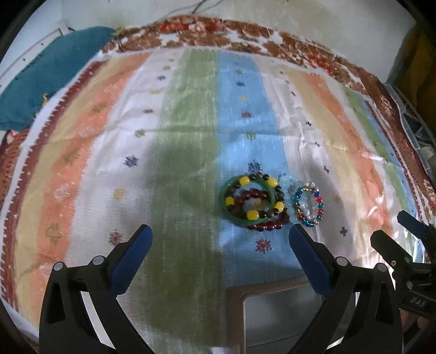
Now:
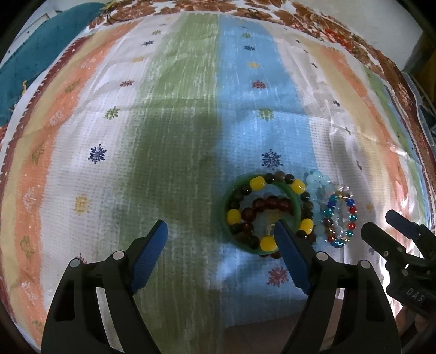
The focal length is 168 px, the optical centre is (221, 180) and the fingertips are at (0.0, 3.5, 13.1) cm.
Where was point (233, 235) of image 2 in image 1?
[229, 212]
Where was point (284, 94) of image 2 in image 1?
[265, 120]
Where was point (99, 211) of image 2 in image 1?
[135, 198]
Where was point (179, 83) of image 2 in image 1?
[189, 114]
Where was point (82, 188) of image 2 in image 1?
[120, 184]
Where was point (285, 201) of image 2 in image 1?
[265, 193]
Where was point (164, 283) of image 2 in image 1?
[182, 247]
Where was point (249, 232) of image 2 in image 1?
[240, 210]
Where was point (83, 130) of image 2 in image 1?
[118, 143]
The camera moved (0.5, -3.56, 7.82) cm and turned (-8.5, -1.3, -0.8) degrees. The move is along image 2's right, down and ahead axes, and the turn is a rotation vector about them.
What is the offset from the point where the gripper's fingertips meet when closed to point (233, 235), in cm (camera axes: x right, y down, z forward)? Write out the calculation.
In image 1: (229, 212)
Lens distortion: small
Without the rotation = (229, 212) rotated by (8.5, 1.3, 0.8) degrees = (232, 187)
Disparity in y = 187 - 235 = -48 px
Pixels from centre = 187 - 180 = 7 px
Depth = (focal length × move down - pixels from centre × move ahead) / disparity = (168 × (-3.56) - 7 × 7.82) / (-48) = (-598.08 - 54.74) / (-48) = -652.82 / (-48) = 13.6 cm
Right of the camera ≈ 1.1 cm
Down from the camera ≈ 4.7 cm
From the fingertips = (right, down, depth) - fingertips = (1.1, 4.7, 13.6) - (0.0, 3.5, 13.1) = (1.1, 1.2, 0.5) cm
Between the fingers? maybe
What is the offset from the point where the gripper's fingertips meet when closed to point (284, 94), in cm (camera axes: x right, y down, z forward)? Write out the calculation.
In image 1: (265, 120)
Lens distortion: too large to triangulate
Depth ≈ 20.1 cm
Right of the camera ≈ 8.8 cm
Down from the camera ≈ -12.1 cm
From the fingertips = (right, down, depth) - fingertips = (8.8, -12.1, 20.1) - (0.0, 3.5, 13.1) = (8.8, -15.6, 7.0) cm
Between the fingers? no
